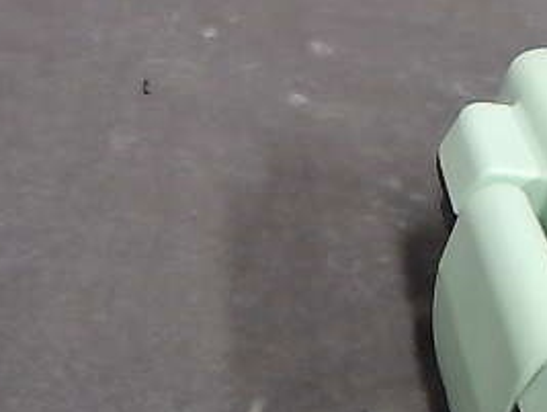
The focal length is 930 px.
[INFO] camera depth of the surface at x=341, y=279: 35.1cm.
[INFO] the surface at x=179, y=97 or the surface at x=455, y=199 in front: The surface at x=455, y=199.
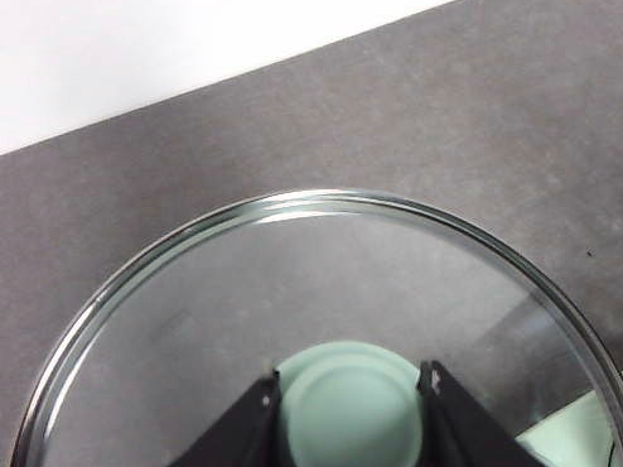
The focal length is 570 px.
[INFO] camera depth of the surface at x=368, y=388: 10.5cm.
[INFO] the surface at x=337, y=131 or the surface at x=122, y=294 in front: The surface at x=122, y=294.
